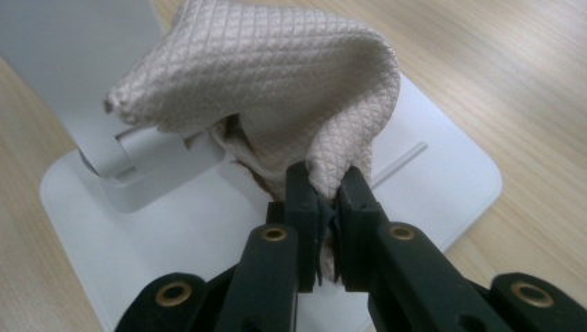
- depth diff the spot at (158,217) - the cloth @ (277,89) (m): 0.046
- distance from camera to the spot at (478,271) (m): 0.132
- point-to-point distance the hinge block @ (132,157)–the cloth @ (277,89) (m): 0.059
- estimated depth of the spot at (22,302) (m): 0.111
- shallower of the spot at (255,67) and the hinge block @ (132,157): spot at (255,67)
